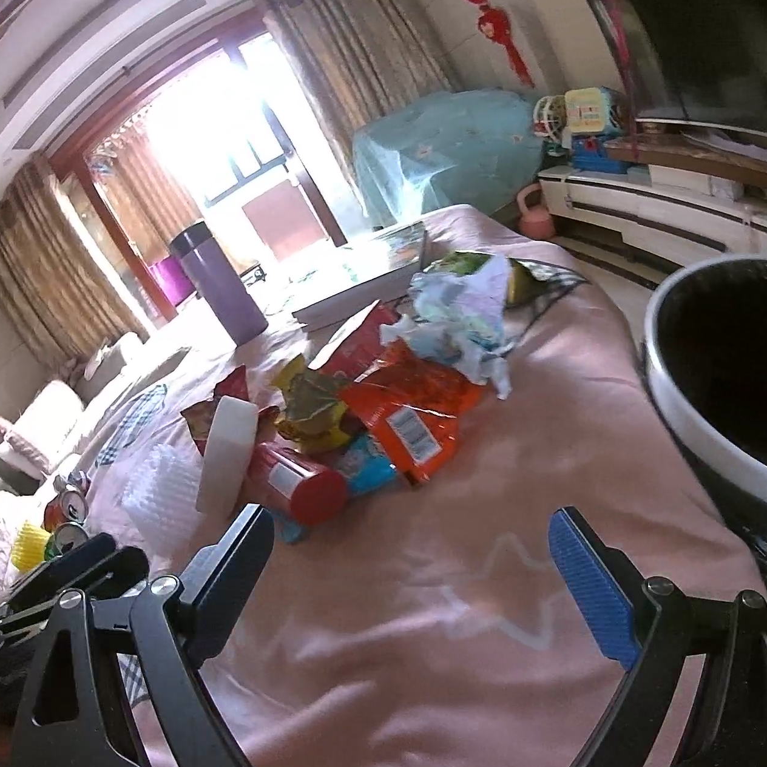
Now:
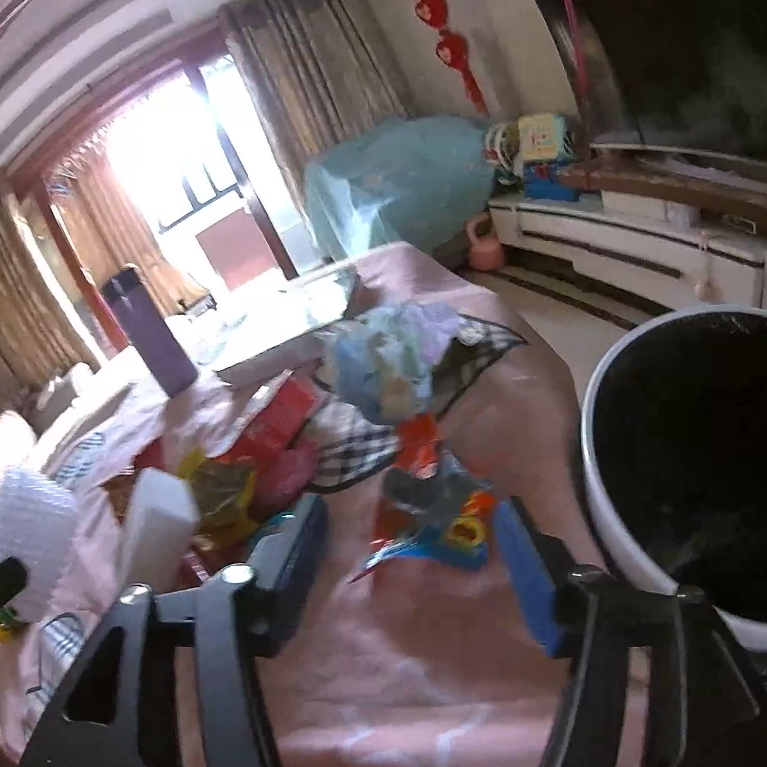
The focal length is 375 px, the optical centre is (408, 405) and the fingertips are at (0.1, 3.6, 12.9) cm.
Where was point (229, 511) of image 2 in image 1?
[322, 420]
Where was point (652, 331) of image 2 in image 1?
[699, 271]
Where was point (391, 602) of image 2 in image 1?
[484, 488]
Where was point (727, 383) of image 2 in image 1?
[766, 324]
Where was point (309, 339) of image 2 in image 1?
[387, 281]
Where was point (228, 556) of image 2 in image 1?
[324, 461]
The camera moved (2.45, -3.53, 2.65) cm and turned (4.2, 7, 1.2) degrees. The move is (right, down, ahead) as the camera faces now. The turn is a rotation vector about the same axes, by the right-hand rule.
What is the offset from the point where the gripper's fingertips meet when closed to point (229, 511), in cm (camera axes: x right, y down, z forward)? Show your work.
Match in image 1: (322, 420)
Lens distortion: too large to triangulate
Depth by eye ≈ 18.7 cm
Right of the camera ≈ -10.1 cm
Down from the camera ≈ 6.0 cm
From the fingertips = (right, down, depth) − fingertips = (-10.1, 6.0, 18.7) − (0.1, 3.6, 12.9) = (-10.2, 2.4, 5.8) cm
Between the fingers? no
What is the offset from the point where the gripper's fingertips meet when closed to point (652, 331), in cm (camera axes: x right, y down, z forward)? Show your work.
Match in image 1: (699, 271)
Lens distortion: too large to triangulate
Depth by eye ≈ 18.3 cm
Right of the camera ≈ 14.3 cm
Down from the camera ≈ -4.4 cm
From the fingertips = (right, down, depth) − fingertips = (14.3, -4.4, 18.3) − (0.1, 3.6, 12.9) = (14.2, -8.0, 5.4) cm
Between the fingers? no
